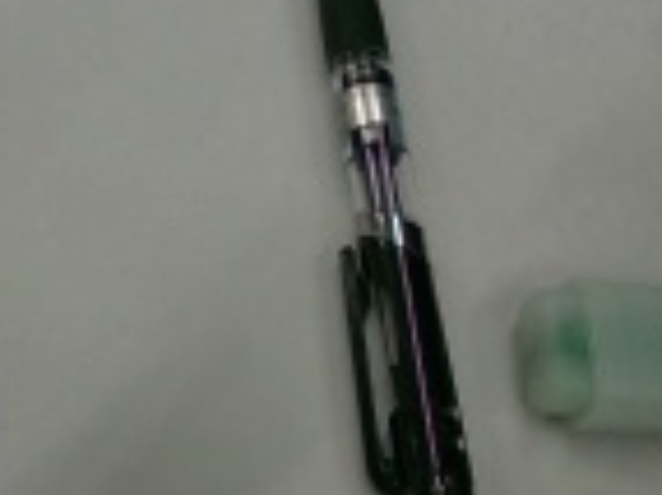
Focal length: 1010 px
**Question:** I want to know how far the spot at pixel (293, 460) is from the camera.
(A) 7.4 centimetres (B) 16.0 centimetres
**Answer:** (B) 16.0 centimetres

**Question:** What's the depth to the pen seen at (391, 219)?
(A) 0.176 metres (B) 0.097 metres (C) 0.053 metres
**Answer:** (A) 0.176 metres

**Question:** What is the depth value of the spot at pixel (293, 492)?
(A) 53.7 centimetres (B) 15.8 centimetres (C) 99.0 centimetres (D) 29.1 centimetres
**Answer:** (B) 15.8 centimetres

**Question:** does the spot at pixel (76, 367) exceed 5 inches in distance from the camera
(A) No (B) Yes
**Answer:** (B) Yes

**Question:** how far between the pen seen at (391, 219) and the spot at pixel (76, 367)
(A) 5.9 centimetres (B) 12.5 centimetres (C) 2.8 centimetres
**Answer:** (A) 5.9 centimetres

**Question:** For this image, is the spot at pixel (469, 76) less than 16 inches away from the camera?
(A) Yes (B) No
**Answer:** (A) Yes

